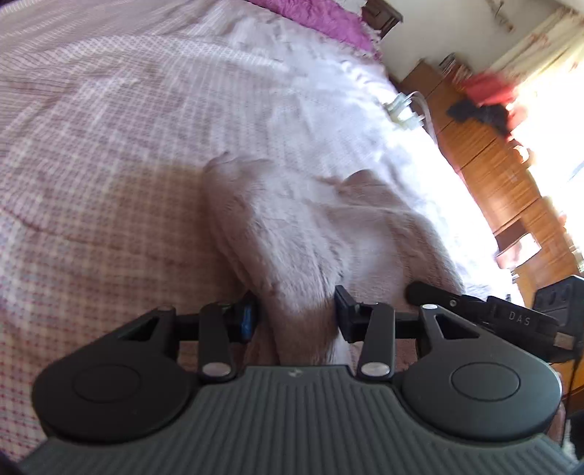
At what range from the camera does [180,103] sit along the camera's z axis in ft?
0.862

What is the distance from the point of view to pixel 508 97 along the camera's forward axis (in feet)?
4.651

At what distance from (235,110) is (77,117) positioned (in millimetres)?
192

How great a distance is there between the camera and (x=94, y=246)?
5.43 inches

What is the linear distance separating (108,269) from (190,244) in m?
0.064

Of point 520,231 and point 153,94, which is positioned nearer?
point 153,94

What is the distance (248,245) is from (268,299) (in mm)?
30

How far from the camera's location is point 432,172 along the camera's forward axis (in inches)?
27.49

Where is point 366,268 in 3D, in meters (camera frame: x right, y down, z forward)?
(0.048, 0.029, 0.180)

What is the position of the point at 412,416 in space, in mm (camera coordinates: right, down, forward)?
(25, 41, 44)

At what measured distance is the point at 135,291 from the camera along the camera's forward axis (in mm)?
142

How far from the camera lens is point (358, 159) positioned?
0.421m

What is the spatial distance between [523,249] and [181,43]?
1021 mm

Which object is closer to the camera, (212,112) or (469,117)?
(212,112)

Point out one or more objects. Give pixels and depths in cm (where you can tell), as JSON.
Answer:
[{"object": "pink checked bed cover", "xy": [91, 164], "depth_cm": 16.5}, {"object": "soft pale pink knitted garment", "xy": [313, 234]}]

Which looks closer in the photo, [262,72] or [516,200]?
[262,72]

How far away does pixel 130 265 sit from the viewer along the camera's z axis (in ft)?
0.481

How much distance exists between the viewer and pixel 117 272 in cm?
14.0
